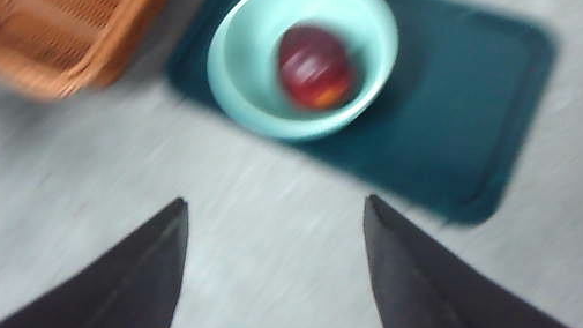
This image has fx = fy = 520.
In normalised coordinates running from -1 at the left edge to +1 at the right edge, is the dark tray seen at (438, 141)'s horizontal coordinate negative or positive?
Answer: Positive
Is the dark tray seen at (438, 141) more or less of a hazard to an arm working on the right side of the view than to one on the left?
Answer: More
